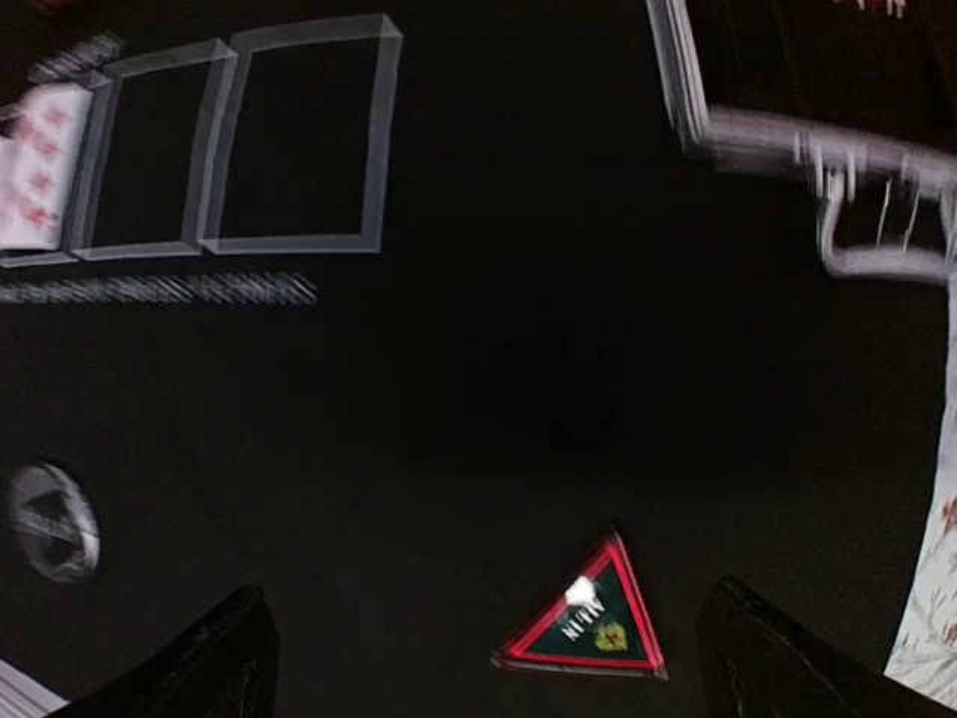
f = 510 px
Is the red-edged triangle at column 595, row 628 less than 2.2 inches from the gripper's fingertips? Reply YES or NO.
NO

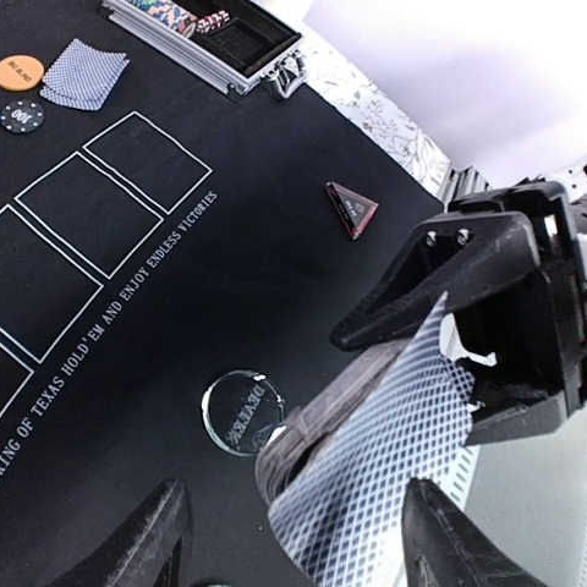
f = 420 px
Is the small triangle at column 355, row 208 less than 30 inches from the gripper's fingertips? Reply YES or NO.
YES

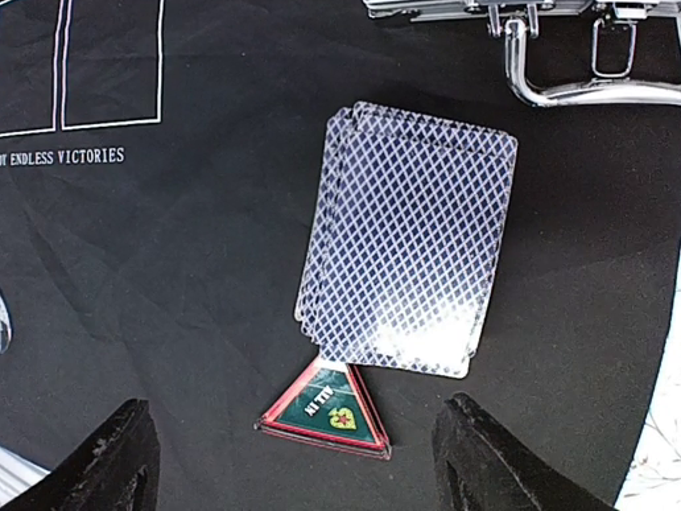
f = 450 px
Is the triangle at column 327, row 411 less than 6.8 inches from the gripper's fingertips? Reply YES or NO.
YES

